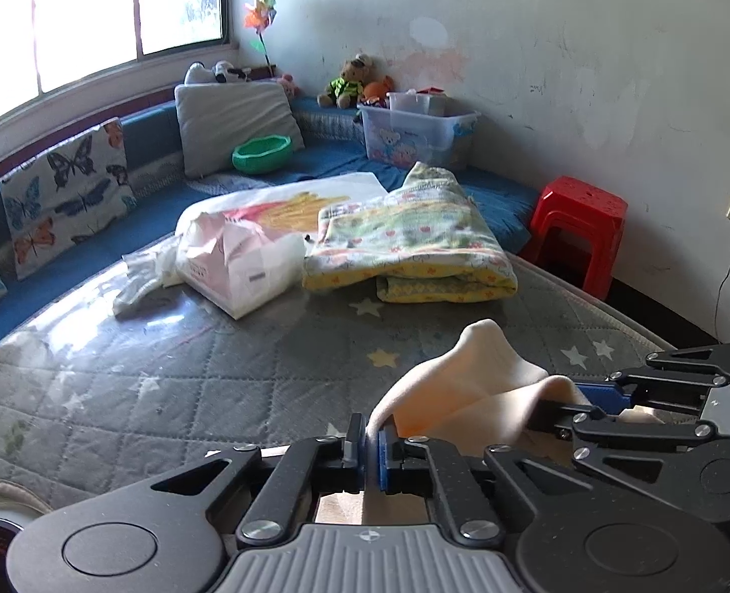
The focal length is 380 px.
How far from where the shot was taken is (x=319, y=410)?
23.5cm

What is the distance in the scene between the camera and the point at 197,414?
0.757 feet

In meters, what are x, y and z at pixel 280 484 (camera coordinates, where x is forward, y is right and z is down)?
(0.075, -0.019, 0.042)

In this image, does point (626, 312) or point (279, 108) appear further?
point (279, 108)

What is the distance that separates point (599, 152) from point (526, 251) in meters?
0.498

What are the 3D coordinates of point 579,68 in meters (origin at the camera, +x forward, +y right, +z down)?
(0.985, 0.745, -0.835)

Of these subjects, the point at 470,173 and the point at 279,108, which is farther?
the point at 279,108

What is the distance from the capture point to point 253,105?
1.597 m

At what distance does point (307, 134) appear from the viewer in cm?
174.6

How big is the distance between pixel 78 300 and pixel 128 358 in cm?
15.2

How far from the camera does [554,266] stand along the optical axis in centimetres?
118.5

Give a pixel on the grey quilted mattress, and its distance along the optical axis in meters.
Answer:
(192, 360), 0.270 meters

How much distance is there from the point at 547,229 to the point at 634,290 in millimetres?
541

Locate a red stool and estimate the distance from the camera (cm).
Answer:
(577, 229), 100.7 cm

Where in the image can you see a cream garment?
(465, 385)

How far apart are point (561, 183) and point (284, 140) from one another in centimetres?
111.4

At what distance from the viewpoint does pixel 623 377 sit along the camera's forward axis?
0.517 ft

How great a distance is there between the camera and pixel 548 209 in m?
1.051

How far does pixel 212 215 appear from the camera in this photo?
30.4cm

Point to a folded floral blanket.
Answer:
(409,250)

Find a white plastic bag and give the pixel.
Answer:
[238, 265]

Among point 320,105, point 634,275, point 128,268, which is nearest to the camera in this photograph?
point 128,268
